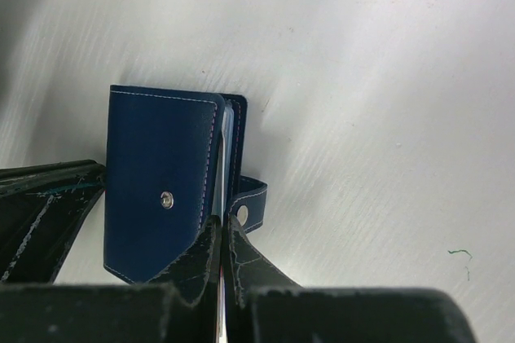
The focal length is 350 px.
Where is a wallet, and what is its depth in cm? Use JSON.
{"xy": [178, 182], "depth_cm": 16.3}
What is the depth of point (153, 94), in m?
0.165
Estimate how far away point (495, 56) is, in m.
0.158
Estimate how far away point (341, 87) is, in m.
0.175
